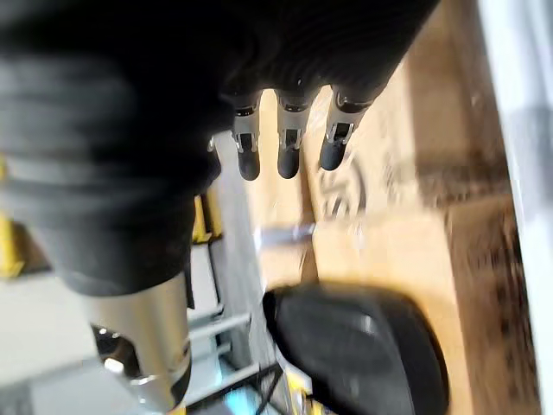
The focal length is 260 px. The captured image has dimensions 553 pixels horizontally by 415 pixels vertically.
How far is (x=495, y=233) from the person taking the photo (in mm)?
236

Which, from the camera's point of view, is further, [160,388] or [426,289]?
[426,289]

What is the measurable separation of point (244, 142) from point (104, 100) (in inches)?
4.17

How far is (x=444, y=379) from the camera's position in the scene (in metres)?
0.234

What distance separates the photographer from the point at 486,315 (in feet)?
0.747

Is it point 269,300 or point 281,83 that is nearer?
point 281,83

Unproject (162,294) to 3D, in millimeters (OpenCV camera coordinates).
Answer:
(-30, 21, 72)

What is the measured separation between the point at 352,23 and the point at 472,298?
25.2 cm

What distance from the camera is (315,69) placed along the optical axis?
77mm

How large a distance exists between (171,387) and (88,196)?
8.2 cm

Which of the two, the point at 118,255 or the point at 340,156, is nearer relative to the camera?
the point at 118,255

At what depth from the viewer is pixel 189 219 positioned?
7.1 cm

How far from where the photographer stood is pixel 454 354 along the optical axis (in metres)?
0.228

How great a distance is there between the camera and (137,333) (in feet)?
0.249

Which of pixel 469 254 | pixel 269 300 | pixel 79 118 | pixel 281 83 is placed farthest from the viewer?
pixel 269 300

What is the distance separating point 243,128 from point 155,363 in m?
0.111

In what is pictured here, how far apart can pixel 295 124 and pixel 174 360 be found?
12.2cm

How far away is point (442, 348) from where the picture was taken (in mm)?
236

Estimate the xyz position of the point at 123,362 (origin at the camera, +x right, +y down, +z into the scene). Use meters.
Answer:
(-0.045, 0.044, 0.080)

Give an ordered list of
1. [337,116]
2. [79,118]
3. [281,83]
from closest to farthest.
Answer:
[79,118] → [281,83] → [337,116]

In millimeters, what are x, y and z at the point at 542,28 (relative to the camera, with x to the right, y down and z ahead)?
(206, -143, 189)

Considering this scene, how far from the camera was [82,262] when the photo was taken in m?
0.061
